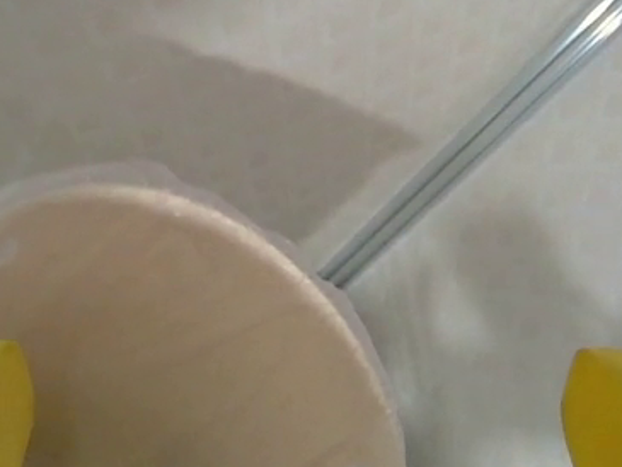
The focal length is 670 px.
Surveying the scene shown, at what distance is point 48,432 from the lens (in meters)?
0.537

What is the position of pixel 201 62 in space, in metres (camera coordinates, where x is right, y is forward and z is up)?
(-0.094, 0.560, 0.147)

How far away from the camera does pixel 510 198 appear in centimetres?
78.7

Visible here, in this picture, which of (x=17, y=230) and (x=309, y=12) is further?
(x=309, y=12)

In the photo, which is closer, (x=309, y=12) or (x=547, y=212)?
(x=309, y=12)

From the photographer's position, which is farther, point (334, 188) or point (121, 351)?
point (334, 188)

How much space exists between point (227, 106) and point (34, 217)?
0.298m

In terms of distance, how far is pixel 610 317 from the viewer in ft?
2.276

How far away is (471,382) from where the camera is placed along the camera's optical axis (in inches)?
31.77

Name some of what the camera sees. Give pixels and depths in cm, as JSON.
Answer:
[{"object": "bin", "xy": [193, 331], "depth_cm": 48.1}]

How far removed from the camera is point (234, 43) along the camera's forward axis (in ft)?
1.820

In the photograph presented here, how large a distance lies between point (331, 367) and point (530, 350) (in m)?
0.396

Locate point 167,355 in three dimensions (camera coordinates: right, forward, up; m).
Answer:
(-0.105, 0.495, -0.088)

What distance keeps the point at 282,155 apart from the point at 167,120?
0.150m

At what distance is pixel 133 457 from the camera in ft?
1.776

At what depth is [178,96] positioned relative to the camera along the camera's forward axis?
22.92 inches

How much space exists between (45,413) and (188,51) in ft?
1.016

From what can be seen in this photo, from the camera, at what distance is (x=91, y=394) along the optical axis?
51.9 centimetres
